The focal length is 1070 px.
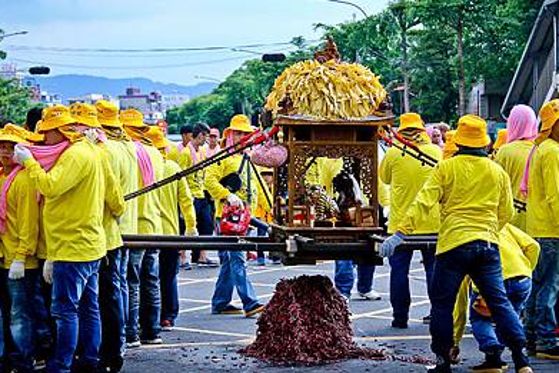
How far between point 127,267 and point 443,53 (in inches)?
1547

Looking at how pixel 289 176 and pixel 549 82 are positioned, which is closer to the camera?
pixel 289 176

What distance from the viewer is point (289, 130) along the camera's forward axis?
27.3ft

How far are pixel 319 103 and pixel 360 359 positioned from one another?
2.12 meters

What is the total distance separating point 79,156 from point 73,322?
1.17 metres

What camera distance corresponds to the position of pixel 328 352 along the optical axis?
8643 millimetres

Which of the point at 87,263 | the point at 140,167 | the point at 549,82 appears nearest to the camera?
the point at 87,263

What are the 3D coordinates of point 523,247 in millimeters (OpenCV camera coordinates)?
(1932, 486, 8432)

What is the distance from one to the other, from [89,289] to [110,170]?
89 centimetres

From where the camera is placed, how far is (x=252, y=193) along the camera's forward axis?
45.8 ft

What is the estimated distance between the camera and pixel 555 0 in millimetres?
34537

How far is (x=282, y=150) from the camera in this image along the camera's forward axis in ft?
27.6

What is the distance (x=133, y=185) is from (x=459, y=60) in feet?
112

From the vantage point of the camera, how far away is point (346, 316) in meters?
8.95

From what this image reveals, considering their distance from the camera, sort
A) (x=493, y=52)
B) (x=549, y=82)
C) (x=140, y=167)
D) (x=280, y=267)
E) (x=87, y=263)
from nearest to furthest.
(x=87, y=263)
(x=140, y=167)
(x=280, y=267)
(x=549, y=82)
(x=493, y=52)

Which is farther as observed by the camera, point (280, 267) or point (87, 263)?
point (280, 267)

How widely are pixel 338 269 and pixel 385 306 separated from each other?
37.5 inches

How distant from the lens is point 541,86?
3700cm

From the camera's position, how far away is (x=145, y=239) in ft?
27.4

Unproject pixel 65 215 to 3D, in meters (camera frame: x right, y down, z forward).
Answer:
(-1.51, 0.20, 7.54)

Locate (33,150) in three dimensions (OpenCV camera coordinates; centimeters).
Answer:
(-176, -26, 763)

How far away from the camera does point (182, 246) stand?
26.6ft
